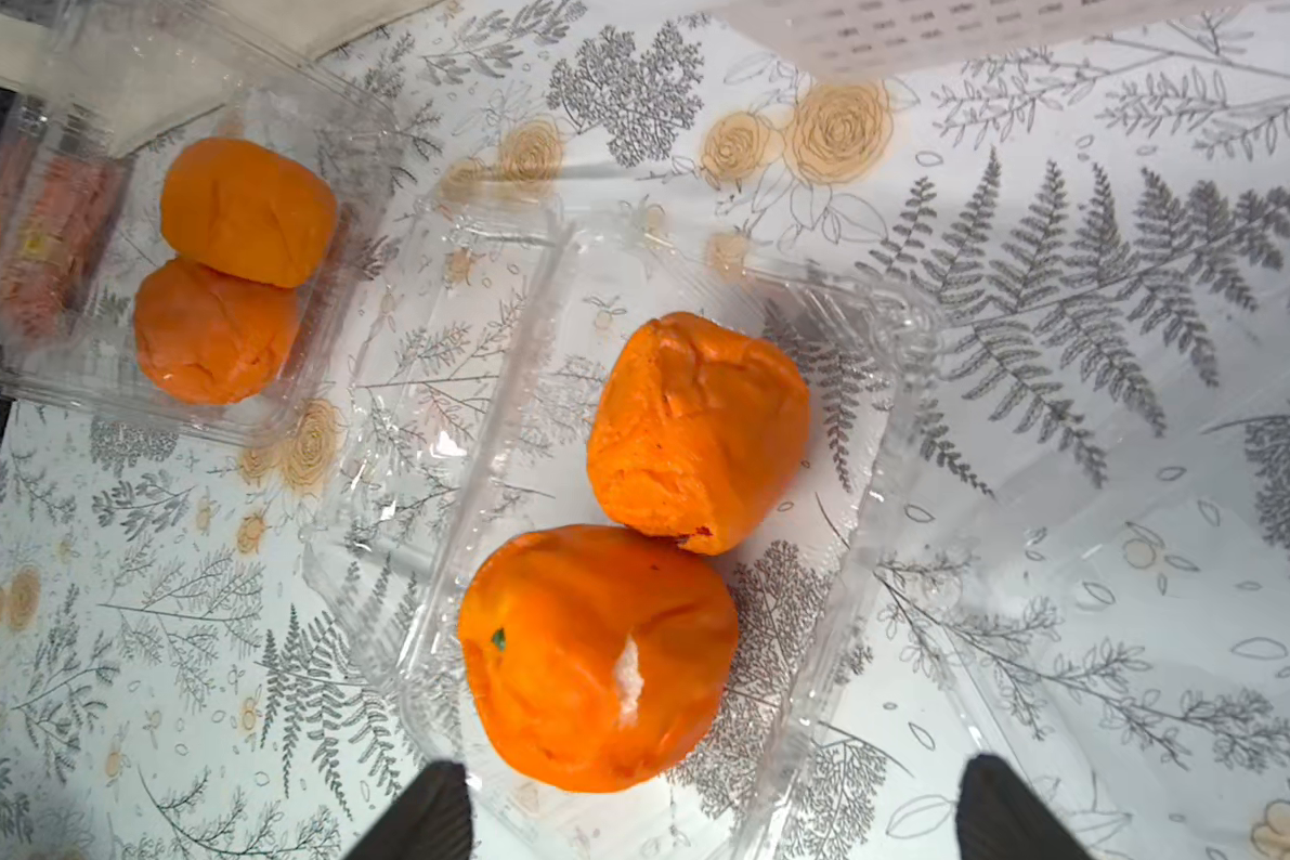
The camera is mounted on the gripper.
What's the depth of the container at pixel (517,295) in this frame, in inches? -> approx. 12.6 in
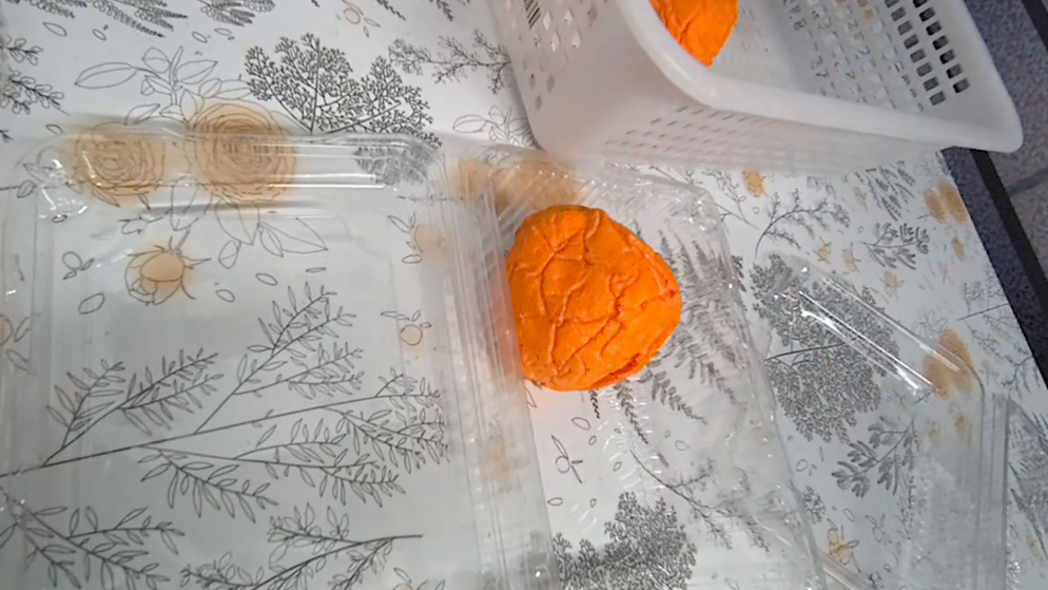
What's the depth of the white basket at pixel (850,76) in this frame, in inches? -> approx. 19.5 in
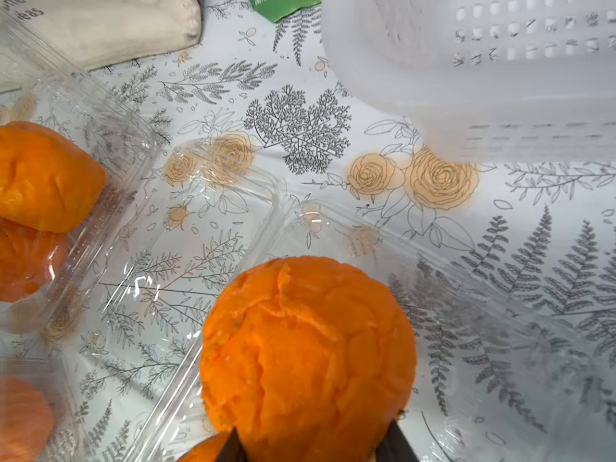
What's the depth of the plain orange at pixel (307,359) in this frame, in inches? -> approx. 3.2 in
